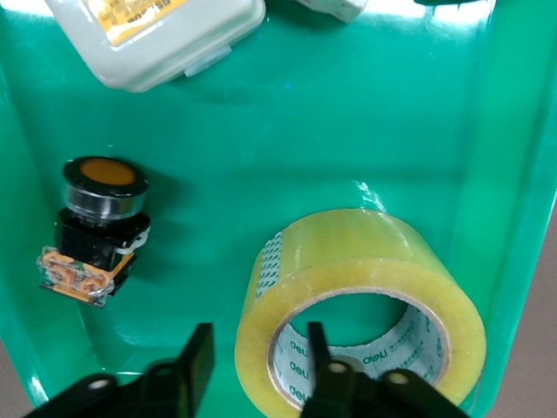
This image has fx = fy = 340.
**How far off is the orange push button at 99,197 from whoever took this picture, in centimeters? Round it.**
14

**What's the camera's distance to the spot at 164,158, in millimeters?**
162

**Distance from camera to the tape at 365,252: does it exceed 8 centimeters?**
yes

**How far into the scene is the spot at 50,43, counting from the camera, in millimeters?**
143

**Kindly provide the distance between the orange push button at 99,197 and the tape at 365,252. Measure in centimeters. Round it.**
11

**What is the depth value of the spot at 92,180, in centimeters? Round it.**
14

